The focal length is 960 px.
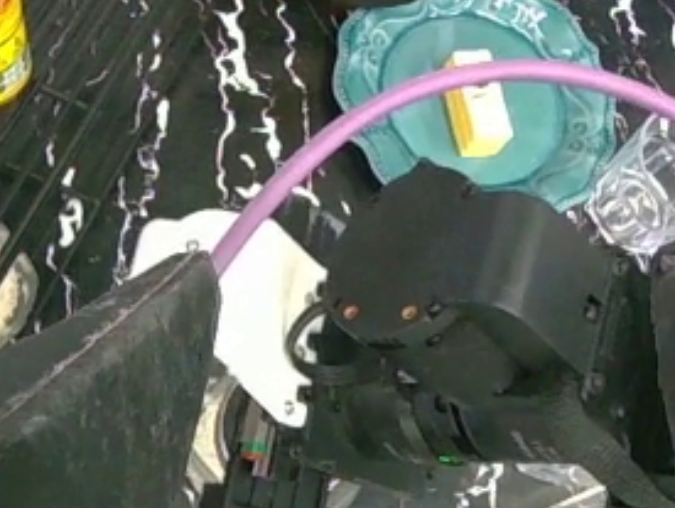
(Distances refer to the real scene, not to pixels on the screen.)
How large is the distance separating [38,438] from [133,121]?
0.541 meters

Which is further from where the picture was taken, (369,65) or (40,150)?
(369,65)

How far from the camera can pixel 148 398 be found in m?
0.121

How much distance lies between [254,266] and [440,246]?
88 mm

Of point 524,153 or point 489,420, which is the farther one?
point 524,153

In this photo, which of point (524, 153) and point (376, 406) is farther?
point (524, 153)

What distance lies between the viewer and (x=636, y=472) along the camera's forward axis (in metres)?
0.275

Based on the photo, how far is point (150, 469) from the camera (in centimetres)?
12.4

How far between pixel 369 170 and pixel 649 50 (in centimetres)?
26.2

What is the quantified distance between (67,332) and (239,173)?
510 mm

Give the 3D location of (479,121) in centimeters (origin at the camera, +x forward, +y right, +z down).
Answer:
(61.6, 9.3, -8.7)

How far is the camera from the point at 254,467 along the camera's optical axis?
353 millimetres

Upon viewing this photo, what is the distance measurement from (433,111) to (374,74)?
4.8 centimetres

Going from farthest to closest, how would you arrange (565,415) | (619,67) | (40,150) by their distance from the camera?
(619,67)
(40,150)
(565,415)

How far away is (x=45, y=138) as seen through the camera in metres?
0.594

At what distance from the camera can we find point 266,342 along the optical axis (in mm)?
331

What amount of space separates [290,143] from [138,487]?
1.714 feet

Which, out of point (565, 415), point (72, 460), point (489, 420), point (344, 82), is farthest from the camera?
point (344, 82)

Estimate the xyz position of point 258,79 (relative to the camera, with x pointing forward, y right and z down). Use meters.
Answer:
(0.640, -0.052, -0.117)

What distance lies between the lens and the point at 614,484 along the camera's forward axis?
288 mm

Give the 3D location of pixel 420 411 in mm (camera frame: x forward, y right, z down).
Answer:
(336, 29, 53)

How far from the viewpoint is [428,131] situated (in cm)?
64.6

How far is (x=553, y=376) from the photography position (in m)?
0.269
